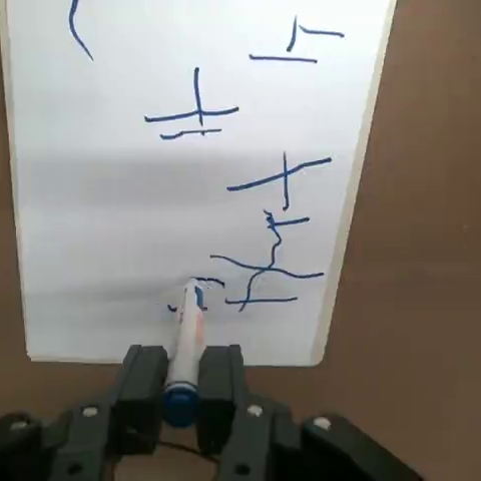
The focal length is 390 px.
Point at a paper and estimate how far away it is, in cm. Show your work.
Position in the image: (188, 135)
Edges: (13, 182), (357, 182)
Size in the image = 357 - 13 = 344 px
Physical size: about 22.0 cm
Distance from the camera = focal length * physical size / size in the image = 390 * 22.0 / 344 = 24.9 cm
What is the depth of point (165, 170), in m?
0.243
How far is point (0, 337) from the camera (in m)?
0.274
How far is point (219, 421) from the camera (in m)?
0.113
